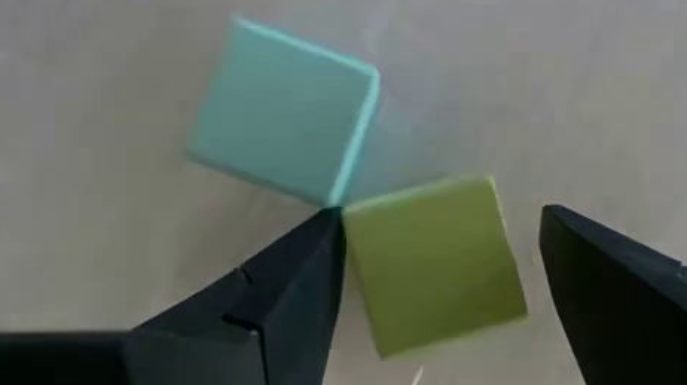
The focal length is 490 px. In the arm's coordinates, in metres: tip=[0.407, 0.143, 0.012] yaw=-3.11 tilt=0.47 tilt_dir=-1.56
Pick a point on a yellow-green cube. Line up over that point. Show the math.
Yellow-green cube: at (434, 263)
Spot straight below the gripper: (455, 230)
Gap right in the image ≈ -0.005 m
Gap up in the image ≈ -0.006 m
Image right, in the arm's axes = (cos(yaw), sin(yaw)) = (cos(-3.11), sin(-3.11)) = (-1.000, -0.032)
Image up, in the arm's axes = (-sin(yaw), cos(yaw)) = (0.032, -1.000)
Move = gap right * image right + gap up * image up = -0.005 * (-1.000, -0.032) + (-0.006) * (0.032, -1.000) = (0.005, 0.006) m
New position = tip + move = (0.407, 0.143) + (0.005, 0.006) = (0.412, 0.149) m
Distance to move = sqrt(0.005^2 + 0.006^2) = 0.008 m
Lined up before moving (within 0.02 m)? 0.008 < 0.02, so yes
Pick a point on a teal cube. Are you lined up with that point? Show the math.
Teal cube: at (286, 109)
Spot straight below the gripper: (455, 230)
Gap right in the image ≈ -0.035 m
Gap up in the image ≈ 0.025 m
Image right, in the arm's axes = (cos(yaw), sin(yaw)) = (cos(-3.11), sin(-3.11)) = (-1.000, -0.032)
Image up, in the arm's axes = (-sin(yaw), cos(yaw)) = (0.032, -1.000)
Move = gap right * image right + gap up * image up = -0.035 * (-1.000, -0.032) + 0.025 * (0.032, -1.000) = (0.036, -0.024) m
New position = tip + move = (0.407, 0.143) + (0.036, -0.024) = (0.443, 0.119) m
Distance to move = sqrt(0.036^2 + (-0.024)^2) = 0.043 m
Lined up (within 0.02 m)? 0.043 >= 0.02, so no
